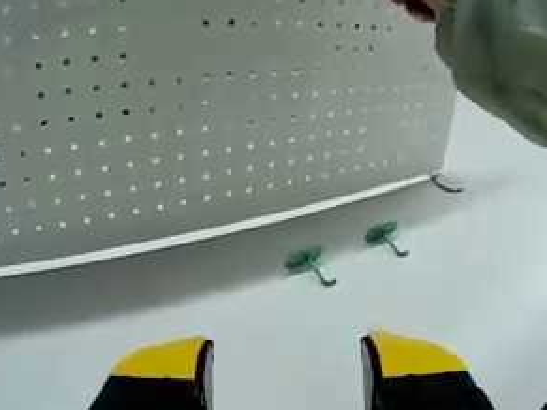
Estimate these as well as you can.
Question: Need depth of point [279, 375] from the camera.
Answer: roughly 28 centimeters

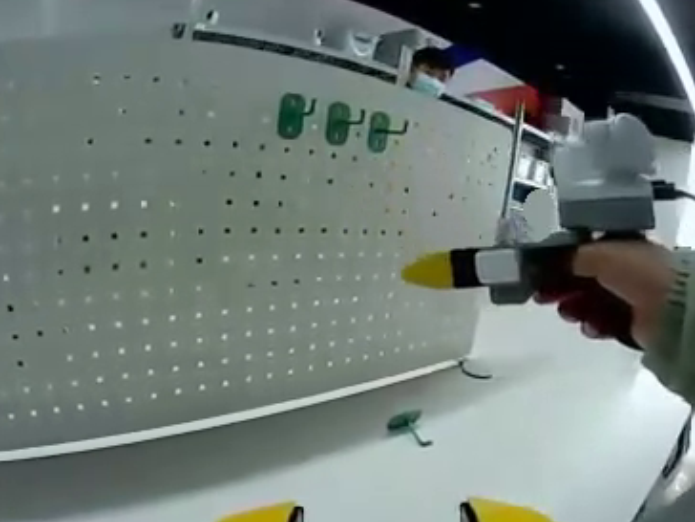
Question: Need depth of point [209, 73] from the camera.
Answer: roughly 31 centimeters

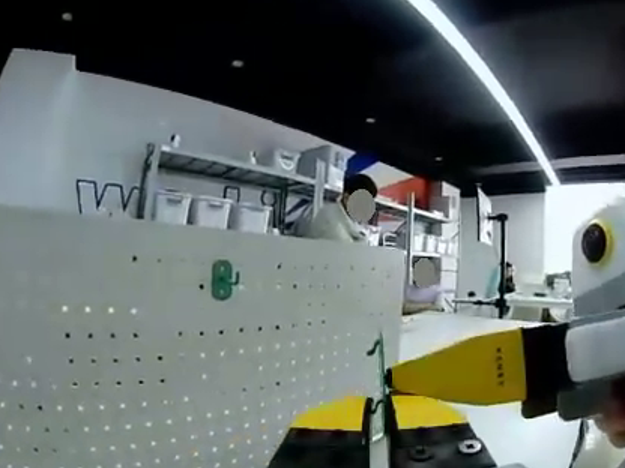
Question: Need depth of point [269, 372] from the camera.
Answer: roughly 38 centimeters

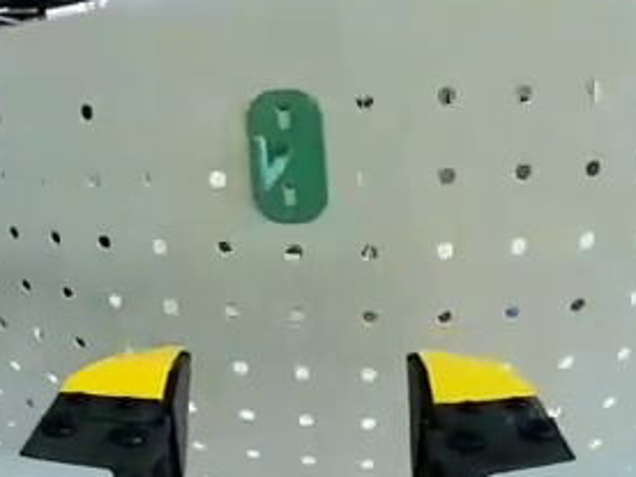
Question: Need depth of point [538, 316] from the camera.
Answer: roughly 16 centimeters

